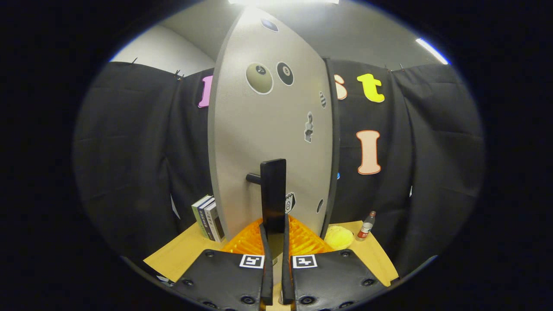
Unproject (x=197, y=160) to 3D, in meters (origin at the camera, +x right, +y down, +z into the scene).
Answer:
(-0.509, -0.005, 0.766)

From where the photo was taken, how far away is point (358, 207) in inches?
28.46

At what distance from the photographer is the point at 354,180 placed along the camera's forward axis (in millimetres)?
699

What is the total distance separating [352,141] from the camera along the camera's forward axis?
2.173 ft

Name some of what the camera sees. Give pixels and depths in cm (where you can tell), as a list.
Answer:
- wooden table (181,255)
- small bottle (366,226): 51.5 cm
- cabinet door (270,129)

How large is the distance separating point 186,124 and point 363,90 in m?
1.10

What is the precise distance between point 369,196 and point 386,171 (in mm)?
197

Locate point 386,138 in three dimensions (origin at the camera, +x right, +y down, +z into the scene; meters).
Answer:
(0.594, -0.146, 0.624)

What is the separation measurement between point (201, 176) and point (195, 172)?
50mm

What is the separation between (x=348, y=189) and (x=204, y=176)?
843mm

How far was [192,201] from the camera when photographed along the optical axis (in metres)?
0.79

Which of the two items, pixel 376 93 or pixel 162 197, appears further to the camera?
pixel 162 197

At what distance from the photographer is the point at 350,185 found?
0.71 meters

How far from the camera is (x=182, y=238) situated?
54.0 cm

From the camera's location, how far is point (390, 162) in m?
0.64

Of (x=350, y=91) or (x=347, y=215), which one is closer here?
(x=350, y=91)

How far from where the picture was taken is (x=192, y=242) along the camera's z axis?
21.01 inches
